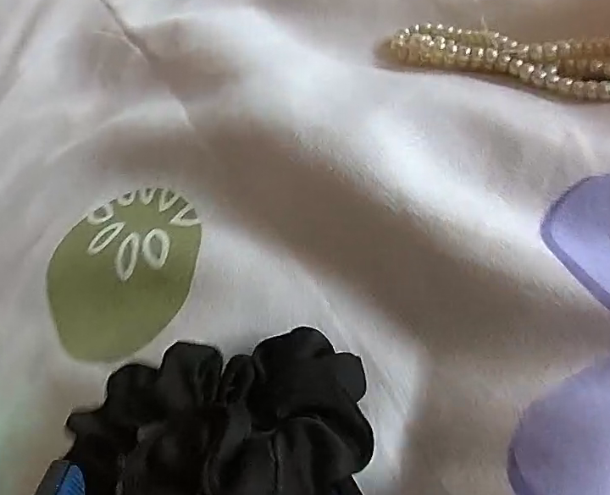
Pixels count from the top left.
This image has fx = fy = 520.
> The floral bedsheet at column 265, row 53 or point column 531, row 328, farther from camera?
the floral bedsheet at column 265, row 53
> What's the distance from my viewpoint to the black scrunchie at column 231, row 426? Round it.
about 0.10 meters
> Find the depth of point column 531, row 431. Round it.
about 0.10 meters
